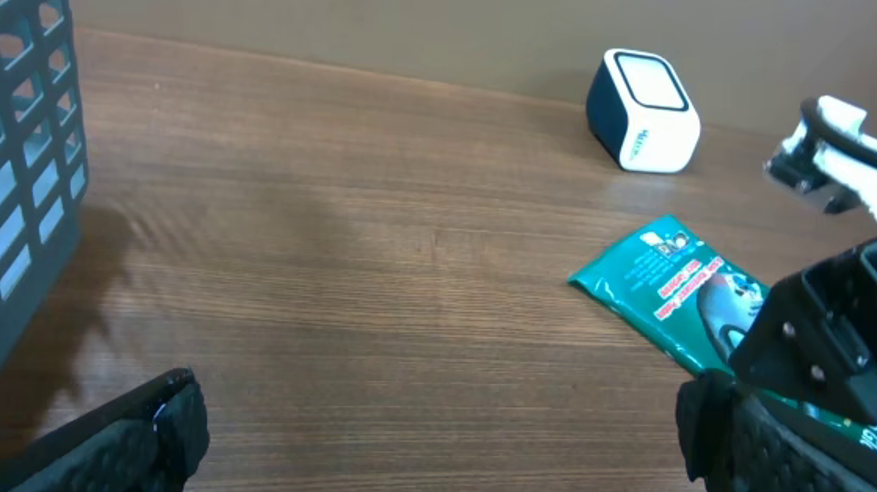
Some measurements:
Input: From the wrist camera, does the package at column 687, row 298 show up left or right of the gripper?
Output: right
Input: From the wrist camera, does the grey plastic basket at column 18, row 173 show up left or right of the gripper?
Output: left
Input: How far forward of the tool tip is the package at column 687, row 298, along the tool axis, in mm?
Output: 238 mm
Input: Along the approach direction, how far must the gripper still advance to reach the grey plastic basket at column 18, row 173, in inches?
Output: 5.6 in
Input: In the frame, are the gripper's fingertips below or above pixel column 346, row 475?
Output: above
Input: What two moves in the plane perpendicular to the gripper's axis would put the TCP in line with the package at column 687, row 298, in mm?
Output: 174 mm right, then 146 mm down
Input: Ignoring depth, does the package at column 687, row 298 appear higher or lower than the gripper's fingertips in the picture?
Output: higher
